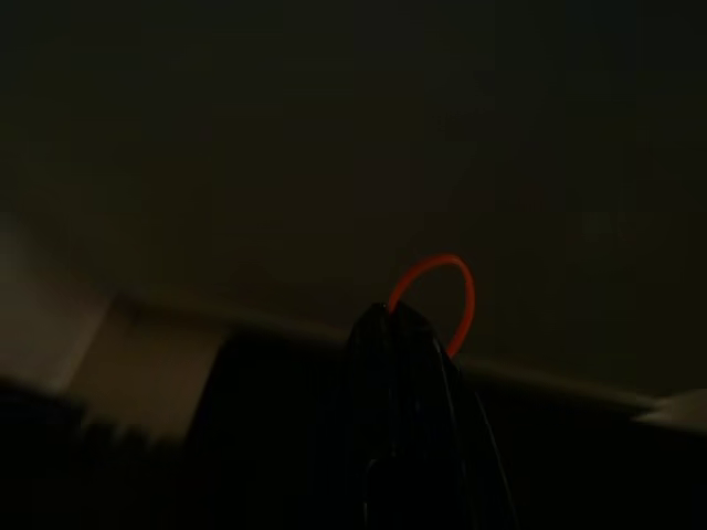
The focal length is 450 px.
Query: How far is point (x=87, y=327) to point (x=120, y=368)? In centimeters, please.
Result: 10.1cm
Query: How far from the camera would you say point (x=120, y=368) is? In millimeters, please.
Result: 827mm
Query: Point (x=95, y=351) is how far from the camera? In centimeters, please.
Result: 83.3cm
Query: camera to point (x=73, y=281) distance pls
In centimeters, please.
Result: 80.0cm
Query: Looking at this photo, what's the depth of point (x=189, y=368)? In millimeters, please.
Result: 833mm
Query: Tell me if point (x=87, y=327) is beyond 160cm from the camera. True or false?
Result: false
